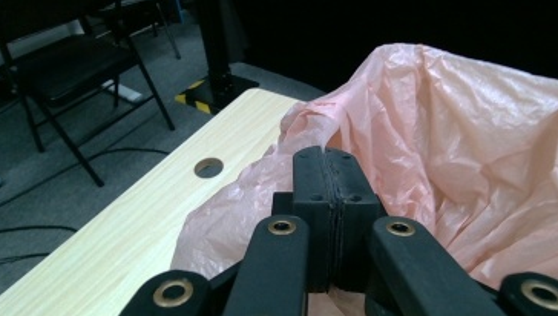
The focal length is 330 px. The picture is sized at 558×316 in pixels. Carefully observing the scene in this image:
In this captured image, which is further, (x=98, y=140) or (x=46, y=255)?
(x=98, y=140)

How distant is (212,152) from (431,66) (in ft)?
1.518

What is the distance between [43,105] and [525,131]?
1.451 m

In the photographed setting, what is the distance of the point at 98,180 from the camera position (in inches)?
55.86

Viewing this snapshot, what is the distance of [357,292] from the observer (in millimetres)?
83

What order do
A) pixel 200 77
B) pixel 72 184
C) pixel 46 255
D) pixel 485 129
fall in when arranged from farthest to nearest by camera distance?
pixel 200 77
pixel 72 184
pixel 46 255
pixel 485 129

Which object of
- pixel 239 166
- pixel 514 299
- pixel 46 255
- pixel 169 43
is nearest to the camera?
pixel 514 299

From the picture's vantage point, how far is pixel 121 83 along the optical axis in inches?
79.05

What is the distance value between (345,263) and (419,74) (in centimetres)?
15.3

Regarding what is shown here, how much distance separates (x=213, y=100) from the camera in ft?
5.844

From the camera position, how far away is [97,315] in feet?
1.319

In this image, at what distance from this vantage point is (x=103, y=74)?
4.320ft

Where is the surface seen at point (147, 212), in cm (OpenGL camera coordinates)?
(-19.8, -8.2, -51.2)

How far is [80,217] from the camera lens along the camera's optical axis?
4.358 feet

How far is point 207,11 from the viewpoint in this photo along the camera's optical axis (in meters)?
1.551

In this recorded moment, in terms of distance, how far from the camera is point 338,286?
8.4 cm

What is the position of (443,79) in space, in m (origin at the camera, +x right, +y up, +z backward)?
(0.098, 0.047, -0.193)

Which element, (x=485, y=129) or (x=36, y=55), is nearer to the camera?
(x=485, y=129)

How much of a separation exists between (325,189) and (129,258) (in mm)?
447

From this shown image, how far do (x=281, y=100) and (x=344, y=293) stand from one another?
2.114 feet

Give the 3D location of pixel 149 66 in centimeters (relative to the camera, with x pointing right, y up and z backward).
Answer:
(-83.3, 58.9, -218.5)

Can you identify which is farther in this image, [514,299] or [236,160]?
[236,160]
